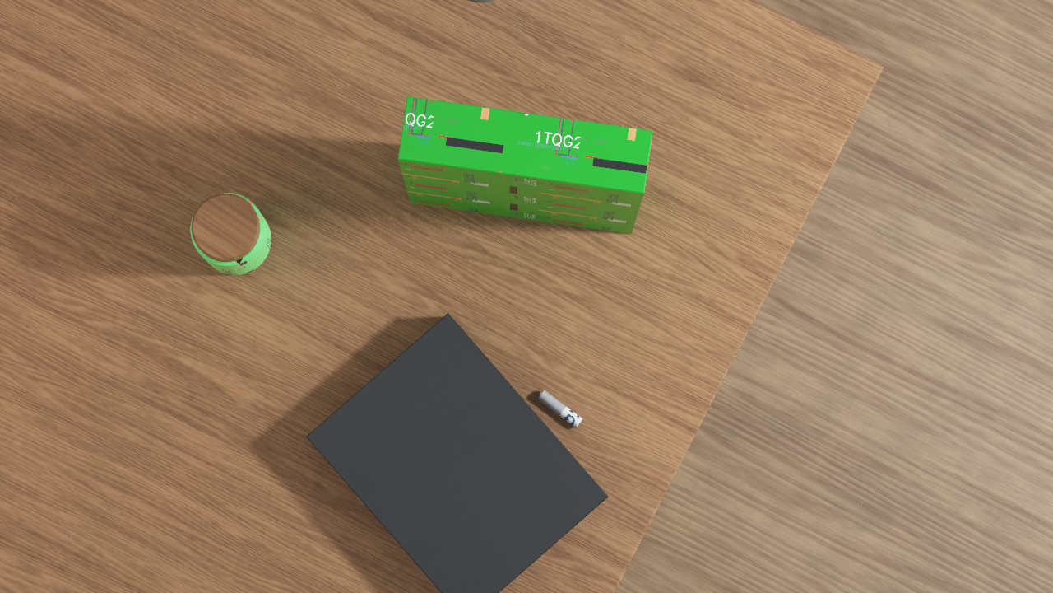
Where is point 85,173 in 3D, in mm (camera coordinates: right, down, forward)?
(-401, -112, 2886)

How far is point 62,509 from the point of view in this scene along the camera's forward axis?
112.52 inches

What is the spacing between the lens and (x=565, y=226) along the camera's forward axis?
2.882m

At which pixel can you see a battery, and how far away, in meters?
(559,408), 2.857 meters

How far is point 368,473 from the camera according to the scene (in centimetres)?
282.4

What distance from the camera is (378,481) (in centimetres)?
282.3

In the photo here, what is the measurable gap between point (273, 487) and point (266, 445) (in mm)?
38

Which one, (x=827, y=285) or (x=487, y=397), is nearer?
(x=487, y=397)

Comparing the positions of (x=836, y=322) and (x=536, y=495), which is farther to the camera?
(x=836, y=322)

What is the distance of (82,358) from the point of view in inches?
113.01

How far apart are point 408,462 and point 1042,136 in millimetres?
1110

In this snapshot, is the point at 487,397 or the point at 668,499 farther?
the point at 668,499

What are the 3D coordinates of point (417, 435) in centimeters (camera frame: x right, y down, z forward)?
(-9.7, 12.4, 282.7)

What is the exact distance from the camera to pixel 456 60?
2896 millimetres

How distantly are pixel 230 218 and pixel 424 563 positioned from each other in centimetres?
35.1

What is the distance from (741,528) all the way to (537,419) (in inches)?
31.66

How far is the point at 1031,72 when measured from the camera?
11.913ft

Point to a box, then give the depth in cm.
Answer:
[456,464], 282.5 cm

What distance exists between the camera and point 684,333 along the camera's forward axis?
9.428 ft
